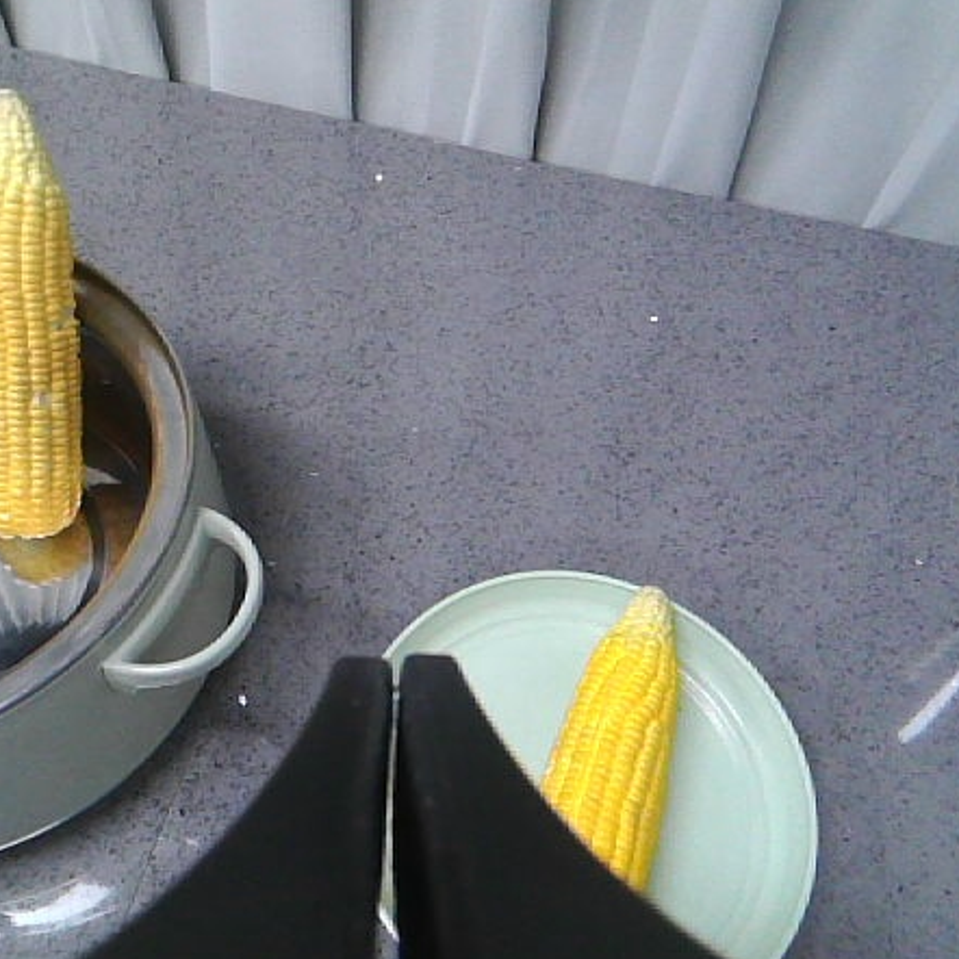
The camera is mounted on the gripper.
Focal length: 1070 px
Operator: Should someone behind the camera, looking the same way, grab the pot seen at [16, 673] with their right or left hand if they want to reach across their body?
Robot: right
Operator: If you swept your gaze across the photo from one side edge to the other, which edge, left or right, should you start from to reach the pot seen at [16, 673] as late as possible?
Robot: right
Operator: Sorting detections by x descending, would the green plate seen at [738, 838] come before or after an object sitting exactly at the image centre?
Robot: before
